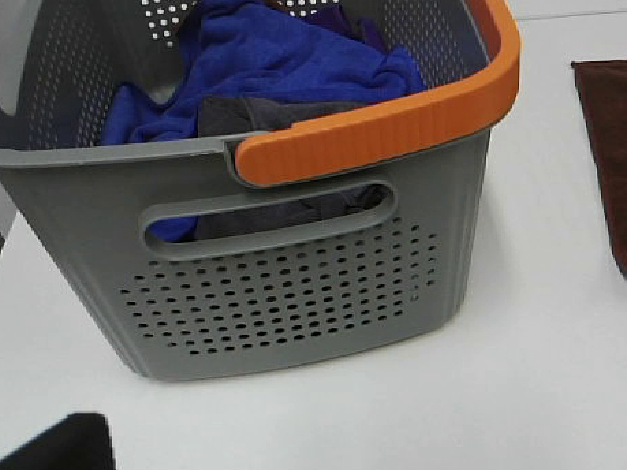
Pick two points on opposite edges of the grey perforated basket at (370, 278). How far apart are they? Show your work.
Actual span ≈ 28.9 cm
Edge pixels: (3, 77), (441, 323)
Apparent span = √((441 - 3)² + (323 - 77)²) = 502 px
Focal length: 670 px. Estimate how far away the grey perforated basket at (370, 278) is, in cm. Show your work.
Depth = focal length × actual span / apparent span = 670 × 28.9 / 502 = 38.6 cm
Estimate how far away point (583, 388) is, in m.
0.41
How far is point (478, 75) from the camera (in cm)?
29.6
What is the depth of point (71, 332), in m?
0.46
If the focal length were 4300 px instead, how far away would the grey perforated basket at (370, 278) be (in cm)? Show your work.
Depth = focal length × actual span / apparent span = 4300 × 28.9 / 502 = 247.5 cm
